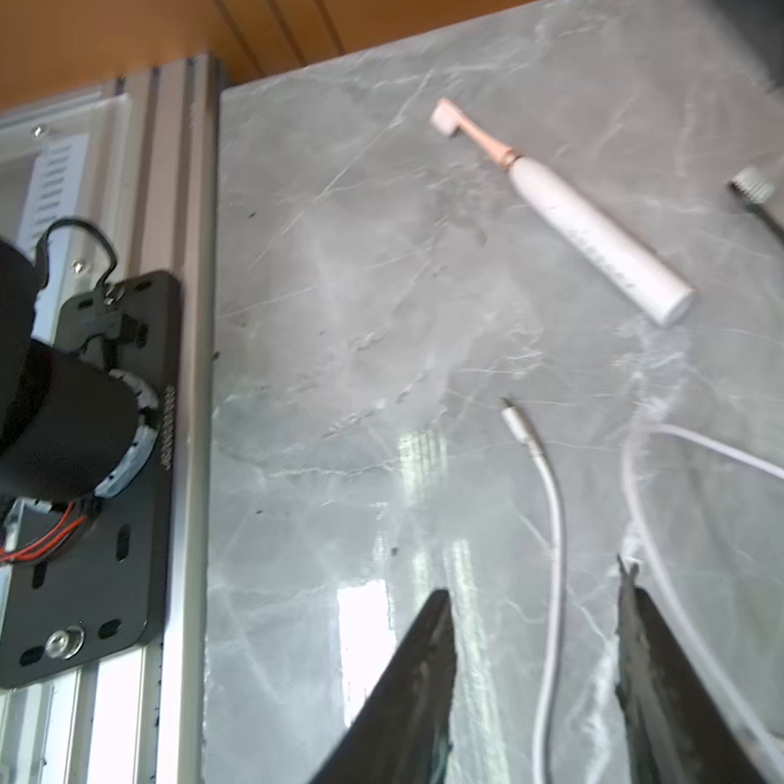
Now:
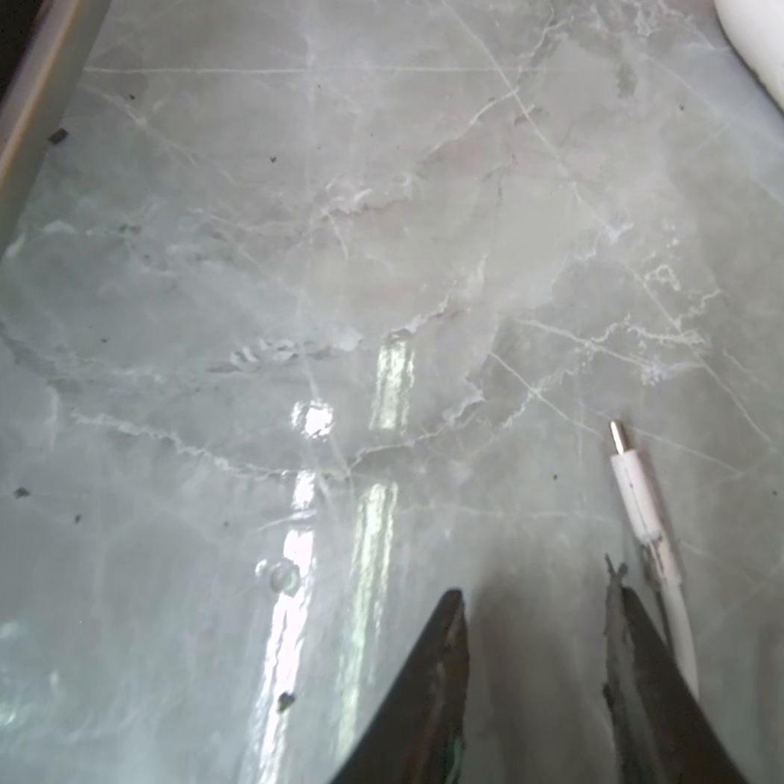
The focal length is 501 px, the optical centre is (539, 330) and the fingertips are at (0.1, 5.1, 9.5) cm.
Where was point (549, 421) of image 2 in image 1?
[477, 409]
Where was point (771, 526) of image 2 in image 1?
[581, 421]
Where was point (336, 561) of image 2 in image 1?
[401, 494]
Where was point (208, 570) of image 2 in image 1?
[347, 515]
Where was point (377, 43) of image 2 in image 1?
[355, 258]
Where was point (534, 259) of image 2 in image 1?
[456, 340]
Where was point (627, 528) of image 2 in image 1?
[516, 440]
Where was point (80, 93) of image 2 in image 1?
[218, 331]
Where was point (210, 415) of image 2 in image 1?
[329, 455]
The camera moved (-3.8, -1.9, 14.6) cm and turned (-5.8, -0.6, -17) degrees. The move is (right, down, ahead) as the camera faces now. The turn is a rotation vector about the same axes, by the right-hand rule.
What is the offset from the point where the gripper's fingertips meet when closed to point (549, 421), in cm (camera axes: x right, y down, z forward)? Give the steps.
Same point in image 1: (477, 409)
Lens distortion: small, but non-square pixels can throw off triangulation
Estimated depth ≈ 11.8 cm
Right of the camera = (x - centre x) × depth / focal length = (549 - 539) × 11.8 / 501 = 0.2 cm
Down from the camera = (y - centre y) × depth / focal length = (421 - 330) × 11.8 / 501 = 2.1 cm
From the fingertips = (right, down, depth) - fingertips = (0.2, 2.1, 11.8) - (0.1, 5.1, 9.5) = (0.1, -3.0, 2.3) cm
Between the fingers? no
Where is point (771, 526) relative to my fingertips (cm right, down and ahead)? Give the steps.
Same point in image 1: (581, 421)
Lens distortion: small
Corrected for the turn = (581, 421) rotated by (5.8, 0.6, 17) degrees = (565, 379)
Shift in x = 565 - 771 = -206 px
Pixels from centre = 565 - 539 = 26 px
Depth = (focal length × move right - pixels from centre × move ahead) / shift = (501 × (-3.8) - 26 × 14.6) / (-206) = (-1903.8 - 379.6) / (-206) = -2283.4 / (-206) = 11.1 cm
Right of the camera ≈ 5.2 cm
Down from the camera ≈ 4.0 cm
From the fingertips = (right, down, depth) - fingertips = (5.2, 4.0, 11.1) - (0.1, 5.1, 9.5) = (5.1, -1.1, 1.6) cm
Between the fingers? no
